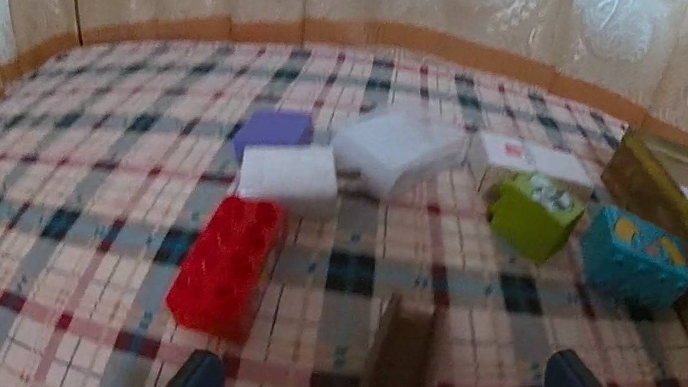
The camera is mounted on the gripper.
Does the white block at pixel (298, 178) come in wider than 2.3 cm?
Yes.

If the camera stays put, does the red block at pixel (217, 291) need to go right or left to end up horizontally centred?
Right.

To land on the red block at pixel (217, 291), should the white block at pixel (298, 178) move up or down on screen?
Down.

